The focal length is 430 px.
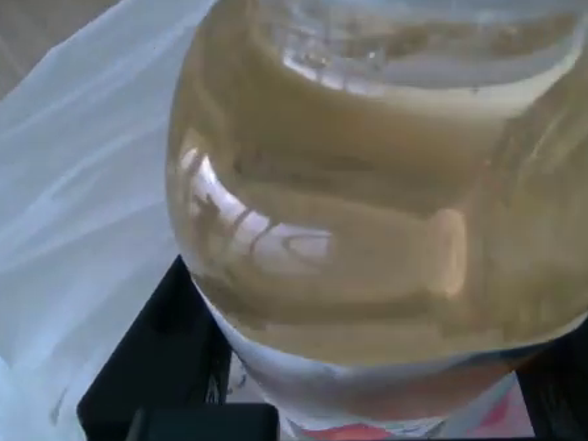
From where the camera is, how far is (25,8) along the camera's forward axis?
41.0 centimetres

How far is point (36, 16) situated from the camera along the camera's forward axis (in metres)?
0.399

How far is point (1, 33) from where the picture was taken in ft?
1.297

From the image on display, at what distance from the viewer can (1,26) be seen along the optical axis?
0.402 metres

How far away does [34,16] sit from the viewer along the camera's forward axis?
400 mm
